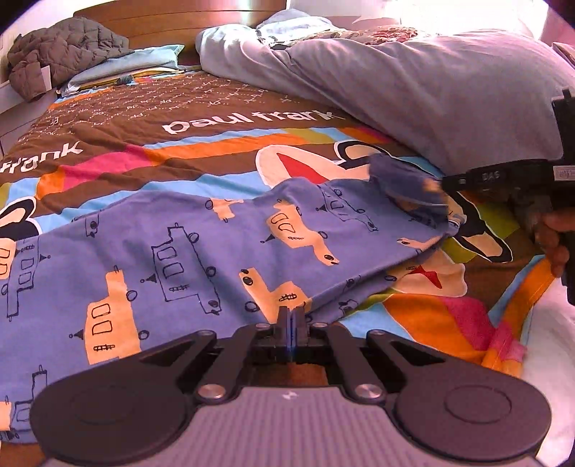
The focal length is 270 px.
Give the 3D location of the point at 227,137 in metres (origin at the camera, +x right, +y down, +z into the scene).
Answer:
(-0.109, -0.195, 0.427)

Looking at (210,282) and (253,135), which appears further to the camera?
(253,135)

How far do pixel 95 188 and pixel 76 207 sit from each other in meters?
0.04

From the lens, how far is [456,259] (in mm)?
253

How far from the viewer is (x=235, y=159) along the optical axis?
367 mm

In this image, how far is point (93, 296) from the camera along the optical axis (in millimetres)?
163

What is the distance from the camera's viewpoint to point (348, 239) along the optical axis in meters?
0.24

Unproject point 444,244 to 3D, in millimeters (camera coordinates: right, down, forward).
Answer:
(176, -6, 272)

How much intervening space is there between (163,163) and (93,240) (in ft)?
0.63

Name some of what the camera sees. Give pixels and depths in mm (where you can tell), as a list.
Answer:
- large grey duvet [431,83]: 355 mm
- grey quilted jacket [60,54]
- colourful bedspread [201,151]: 377 mm
- wooden headboard [179,14]

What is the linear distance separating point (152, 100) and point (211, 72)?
459 millimetres

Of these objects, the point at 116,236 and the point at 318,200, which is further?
the point at 318,200

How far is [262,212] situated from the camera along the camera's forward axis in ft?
0.85

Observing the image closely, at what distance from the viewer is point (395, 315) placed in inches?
7.25

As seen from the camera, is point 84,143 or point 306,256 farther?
point 84,143

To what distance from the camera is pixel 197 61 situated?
1219mm

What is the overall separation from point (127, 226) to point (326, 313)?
18.3 centimetres

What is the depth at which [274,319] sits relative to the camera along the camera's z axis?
0.566 feet
